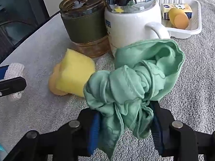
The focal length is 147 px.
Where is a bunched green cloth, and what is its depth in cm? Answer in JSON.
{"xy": [136, 75], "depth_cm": 8.4}
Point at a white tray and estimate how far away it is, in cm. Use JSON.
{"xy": [196, 23], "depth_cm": 28.3}
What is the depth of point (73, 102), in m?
0.207
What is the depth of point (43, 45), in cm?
34.9
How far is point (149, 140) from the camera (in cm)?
15.2
